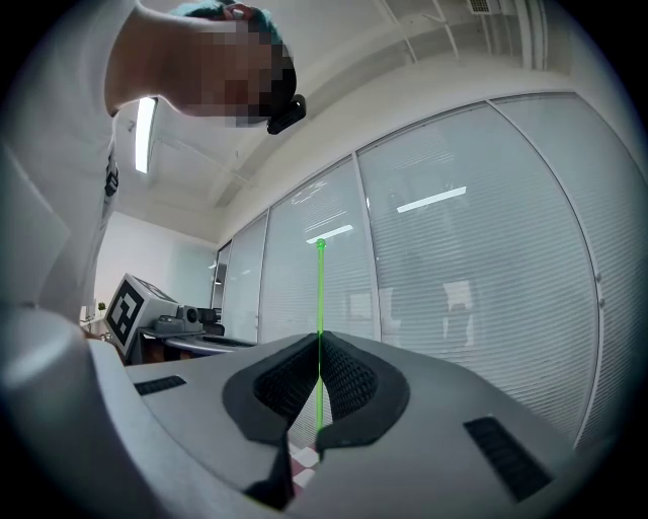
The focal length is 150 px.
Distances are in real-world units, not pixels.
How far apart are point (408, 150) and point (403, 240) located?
1.972 ft

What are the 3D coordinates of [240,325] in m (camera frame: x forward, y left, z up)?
(1.391, 0.871, -0.724)

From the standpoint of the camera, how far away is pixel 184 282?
6.829 ft

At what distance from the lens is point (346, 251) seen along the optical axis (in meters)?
0.850

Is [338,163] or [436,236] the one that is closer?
[436,236]

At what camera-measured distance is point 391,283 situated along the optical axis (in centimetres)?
66.6

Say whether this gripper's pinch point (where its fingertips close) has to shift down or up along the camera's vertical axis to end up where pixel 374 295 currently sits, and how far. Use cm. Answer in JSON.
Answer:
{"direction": "down", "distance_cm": 13.3}

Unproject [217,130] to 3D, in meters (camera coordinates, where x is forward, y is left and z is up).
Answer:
(1.470, 1.466, 1.724)

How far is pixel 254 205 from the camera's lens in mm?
1905

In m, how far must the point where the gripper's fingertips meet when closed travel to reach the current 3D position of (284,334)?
1.040

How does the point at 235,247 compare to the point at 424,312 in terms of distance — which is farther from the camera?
the point at 235,247

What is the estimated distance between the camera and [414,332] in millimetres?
544

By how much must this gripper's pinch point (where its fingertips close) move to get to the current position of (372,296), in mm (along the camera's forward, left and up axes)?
(589, -234, -139)

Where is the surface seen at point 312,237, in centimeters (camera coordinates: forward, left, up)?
(105.2, 8.4, 12.8)

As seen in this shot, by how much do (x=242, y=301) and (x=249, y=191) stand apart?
1.782 metres

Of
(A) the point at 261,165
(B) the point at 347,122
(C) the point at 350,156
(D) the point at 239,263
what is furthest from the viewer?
(A) the point at 261,165

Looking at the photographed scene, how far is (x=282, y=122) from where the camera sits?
0.246m

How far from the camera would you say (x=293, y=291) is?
1.032 m

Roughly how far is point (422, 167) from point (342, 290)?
2.660 ft

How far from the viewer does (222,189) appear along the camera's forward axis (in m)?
2.423

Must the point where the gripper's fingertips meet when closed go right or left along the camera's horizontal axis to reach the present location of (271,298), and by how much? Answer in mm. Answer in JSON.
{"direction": "left", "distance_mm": 412}

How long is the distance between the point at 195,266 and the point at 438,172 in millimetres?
3413

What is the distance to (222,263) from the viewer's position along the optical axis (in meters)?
2.407

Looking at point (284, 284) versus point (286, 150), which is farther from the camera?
point (286, 150)

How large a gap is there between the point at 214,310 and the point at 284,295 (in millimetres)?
1059

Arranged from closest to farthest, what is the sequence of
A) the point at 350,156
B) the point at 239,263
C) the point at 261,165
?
the point at 350,156 < the point at 239,263 < the point at 261,165

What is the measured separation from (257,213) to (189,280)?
6.086ft
